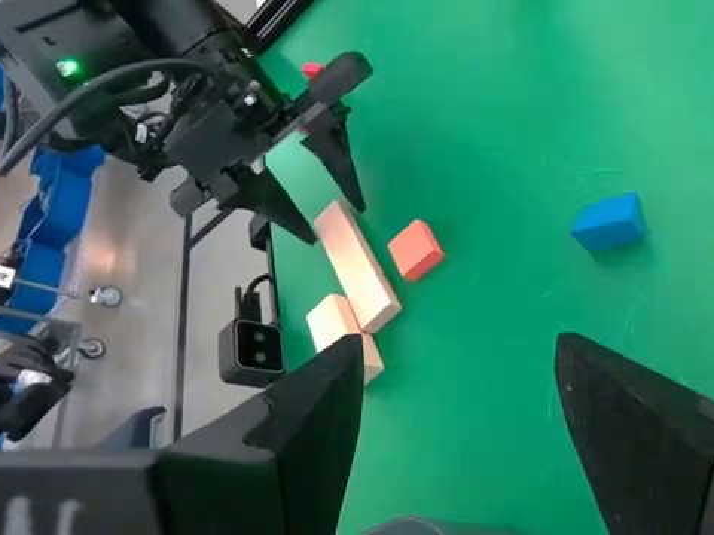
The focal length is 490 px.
the red block at [417, 253] forward separation from the fingertips along the gripper's pointing direction: 216 mm.
left or right from the gripper to the blue block at [609, 222]: Right.
the blue block at [609, 222] along-axis offset from the fingertips: 137 mm.
the red block at [417, 253] sideways distance from gripper: Left: 8 mm.
